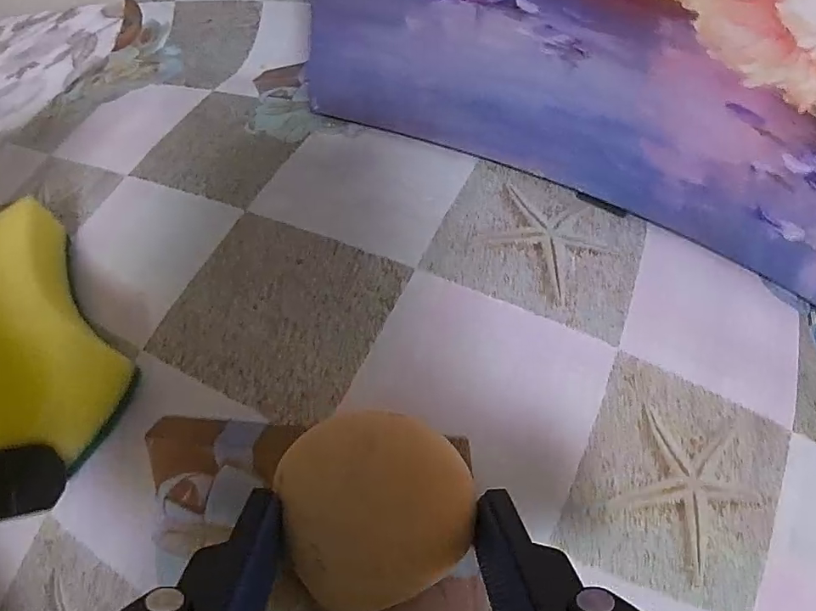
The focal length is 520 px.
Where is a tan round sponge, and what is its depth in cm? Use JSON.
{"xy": [377, 514], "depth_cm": 11.2}
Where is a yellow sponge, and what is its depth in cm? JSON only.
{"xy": [12, 336], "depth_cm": 12.6}
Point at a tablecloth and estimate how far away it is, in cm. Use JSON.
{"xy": [534, 319], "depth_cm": 14.8}
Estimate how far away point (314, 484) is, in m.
0.12
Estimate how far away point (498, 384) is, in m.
0.14
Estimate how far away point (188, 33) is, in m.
0.23
